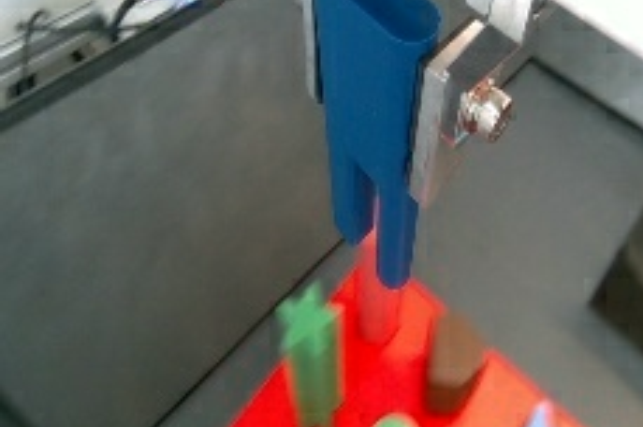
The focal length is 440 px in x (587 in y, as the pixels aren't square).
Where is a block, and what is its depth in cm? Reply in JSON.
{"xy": [456, 355], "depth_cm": 29.7}
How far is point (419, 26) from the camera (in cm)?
11.4
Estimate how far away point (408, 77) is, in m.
0.116
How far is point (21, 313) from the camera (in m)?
0.322
